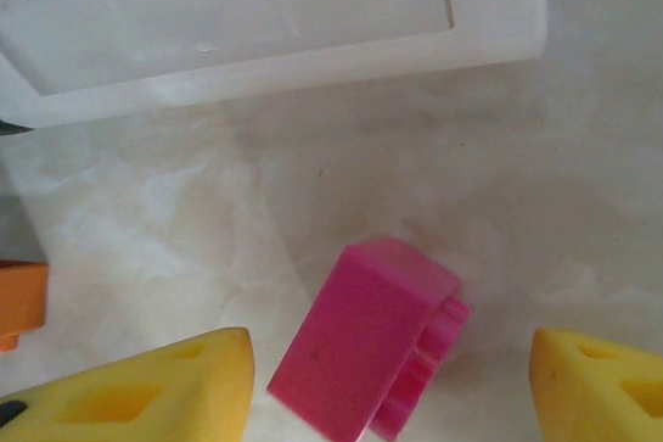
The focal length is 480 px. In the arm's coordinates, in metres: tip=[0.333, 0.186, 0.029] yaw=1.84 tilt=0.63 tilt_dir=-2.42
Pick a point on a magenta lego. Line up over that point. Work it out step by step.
Magenta lego: pixel (365, 350)
Where the gripper would land: (392, 352)
Gap right in the image ~ -0.001 m
Gap up in the image ~ 0.002 m
Image right, in the arm's axes = (cos(yaw), sin(yaw)) = (cos(1.84), sin(1.84)) = (-0.266, 0.964)
Image up, in the arm's axes = (-sin(yaw), cos(yaw)) = (-0.964, -0.266)
Move = gap right * image right + gap up * image up = -0.001 * (-0.266, 0.964) + 0.002 * (-0.964, -0.266) = (-0.002, -0.001) m
New position = tip + move = (0.333, 0.186) + (-0.002, -0.001) = (0.331, 0.185) m
Length of the move = sqrt((-0.002)**2 + (-0.001)**2) = 0.002 m
Lined up before the move (within 0.02 m)? 0.002 < 0.02, so yes
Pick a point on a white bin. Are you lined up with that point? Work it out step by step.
White bin: pixel (280, 15)
Where the gripper would land: (392, 352)
Gap right in the image ~ -0.014 m
Gap up in the image ~ 0.062 m
Image right, in the arm's axes = (cos(yaw), sin(yaw)) = (cos(1.84), sin(1.84)) = (-0.266, 0.964)
Image up, in the arm's axes = (-sin(yaw), cos(yaw)) = (-0.964, -0.266)
Move = gap right * image right + gap up * image up = -0.014 * (-0.266, 0.964) + 0.062 * (-0.964, -0.266) = (-0.056, -0.030) m
New position = tip + move = (0.333, 0.186) + (-0.056, -0.030) = (0.277, 0.156) m
Length of the move = sqrt((-0.056)**2 + (-0.030)**2) = 0.064 m
Lined up (within 0.02 m)? 0.064 >= 0.02, so no
